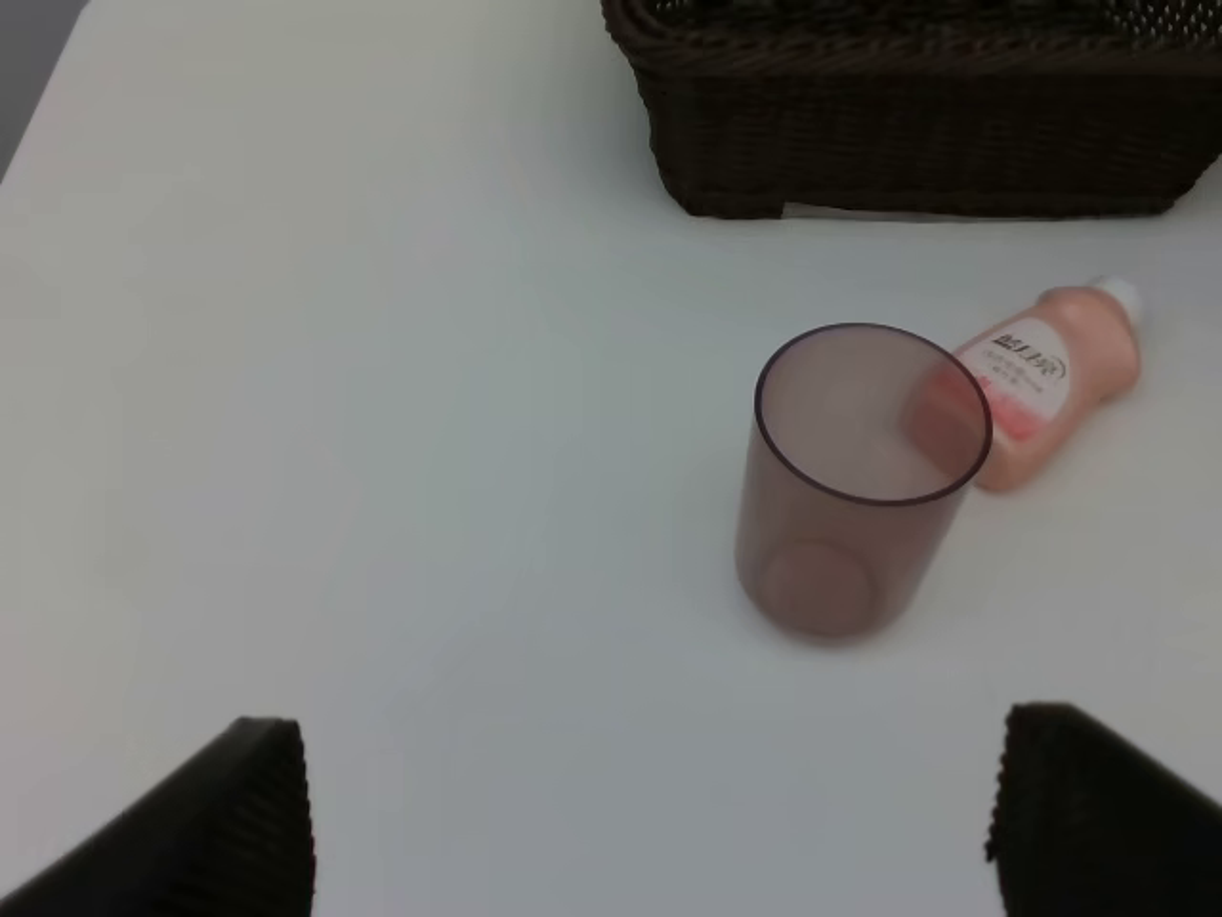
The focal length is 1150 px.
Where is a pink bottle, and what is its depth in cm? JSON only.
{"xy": [1045, 379], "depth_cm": 42.2}
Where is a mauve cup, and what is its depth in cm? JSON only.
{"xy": [862, 478], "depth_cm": 38.3}
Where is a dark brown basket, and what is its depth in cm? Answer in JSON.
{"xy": [917, 134], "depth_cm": 47.9}
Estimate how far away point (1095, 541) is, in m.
0.420
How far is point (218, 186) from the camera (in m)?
0.532
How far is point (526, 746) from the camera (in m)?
0.369
